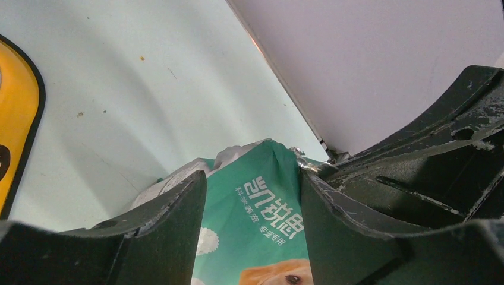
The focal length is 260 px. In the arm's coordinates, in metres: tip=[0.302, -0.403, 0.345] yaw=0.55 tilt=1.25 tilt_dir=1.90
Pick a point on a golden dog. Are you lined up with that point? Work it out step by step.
Golden dog: pixel (289, 272)
Where the gripper would land if lowered straight down: (243, 177)
Offset right in the image ≈ 0.062 m
Offset up in the image ≈ -0.063 m
Image right, in the arm's axes = (cos(yaw), sin(yaw)) = (cos(0.55), sin(0.55)) = (0.853, 0.523)
Image up, in the arm's axes = (-sin(yaw), cos(yaw)) = (-0.523, 0.853)
Move = offset right × image right + offset up × image up = 0.062 × (0.853, 0.523) + (-0.063) × (-0.523, 0.853) = (0.086, -0.021) m
New position = tip + move = (0.302, -0.403) + (0.086, -0.021) = (0.388, -0.424) m
Length of the move = √(0.086² + (-0.021)²) = 0.089 m
Lined up (within 0.02 m)? 0.089 ≥ 0.02, so no
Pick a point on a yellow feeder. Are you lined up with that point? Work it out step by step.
Yellow feeder: pixel (21, 82)
Where the gripper would land if lowered straight down: (243, 177)
Offset right in the image ≈ -0.178 m
Offset up in the image ≈ 0.157 m
Image right, in the arm's axes = (cos(yaw), sin(yaw)) = (cos(0.55), sin(0.55)) = (0.853, 0.523)
Image up, in the arm's axes = (-sin(yaw), cos(yaw)) = (-0.523, 0.853)
Move = offset right × image right + offset up × image up = -0.178 × (0.853, 0.523) + 0.157 × (-0.523, 0.853) = (-0.234, 0.041) m
New position = tip + move = (0.302, -0.403) + (-0.234, 0.041) = (0.068, -0.362) m
Length of the move = √((-0.234)² + 0.041²) = 0.238 m
Lined up (within 0.02 m)? 0.238 ≥ 0.02, so no
